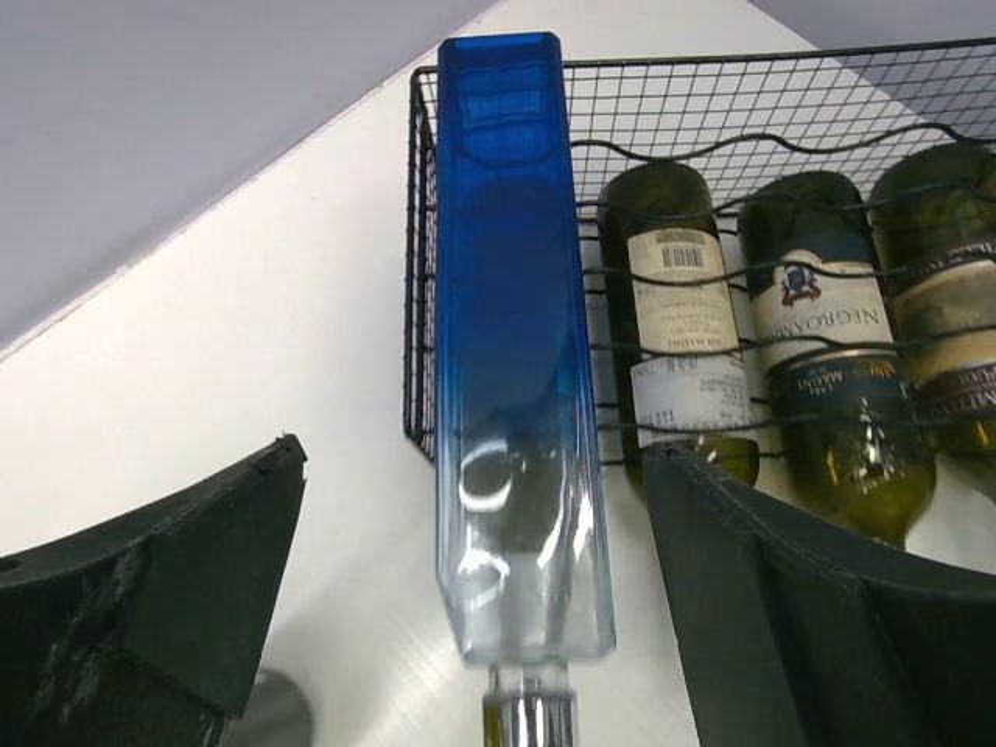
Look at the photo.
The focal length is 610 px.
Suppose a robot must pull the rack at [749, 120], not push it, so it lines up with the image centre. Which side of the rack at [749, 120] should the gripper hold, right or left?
Left.
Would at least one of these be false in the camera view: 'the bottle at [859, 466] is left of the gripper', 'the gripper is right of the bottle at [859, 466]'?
Yes.
